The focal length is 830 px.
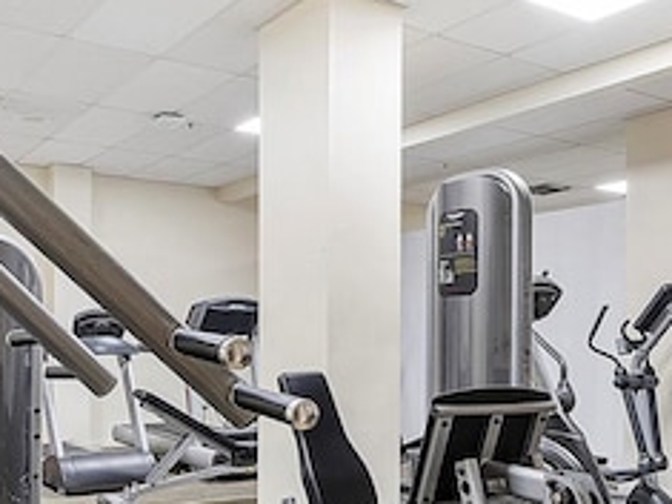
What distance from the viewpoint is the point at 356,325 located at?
4.18 m

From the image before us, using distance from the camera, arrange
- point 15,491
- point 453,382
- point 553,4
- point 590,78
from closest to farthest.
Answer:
point 15,491 → point 453,382 → point 553,4 → point 590,78

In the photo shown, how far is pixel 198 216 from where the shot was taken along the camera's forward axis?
29.7 feet

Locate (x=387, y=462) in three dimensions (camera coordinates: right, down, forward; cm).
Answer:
(25, 109, 421)

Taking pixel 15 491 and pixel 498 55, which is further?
pixel 498 55

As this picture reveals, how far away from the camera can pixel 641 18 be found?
4.76m

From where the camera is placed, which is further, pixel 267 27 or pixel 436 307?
pixel 267 27

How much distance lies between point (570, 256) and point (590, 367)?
3.33 ft

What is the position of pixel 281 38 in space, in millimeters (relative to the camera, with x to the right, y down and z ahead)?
(-310, -1109, 4573)

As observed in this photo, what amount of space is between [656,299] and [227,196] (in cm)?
487

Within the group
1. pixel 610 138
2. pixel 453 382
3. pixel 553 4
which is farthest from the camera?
pixel 610 138

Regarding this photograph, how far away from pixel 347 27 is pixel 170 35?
44.2 inches

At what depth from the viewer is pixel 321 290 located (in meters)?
4.12

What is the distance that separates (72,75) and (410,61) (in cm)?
217

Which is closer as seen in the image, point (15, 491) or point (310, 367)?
point (15, 491)

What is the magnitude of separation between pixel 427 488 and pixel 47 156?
6.12 meters

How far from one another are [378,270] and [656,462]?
2566mm

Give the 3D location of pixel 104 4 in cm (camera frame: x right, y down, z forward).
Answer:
(-122, -126, 438)

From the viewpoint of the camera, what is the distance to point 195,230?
9.00 meters

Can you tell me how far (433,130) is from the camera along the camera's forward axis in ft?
22.1

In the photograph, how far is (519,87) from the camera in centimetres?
593

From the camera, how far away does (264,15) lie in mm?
4600

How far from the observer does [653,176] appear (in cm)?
650
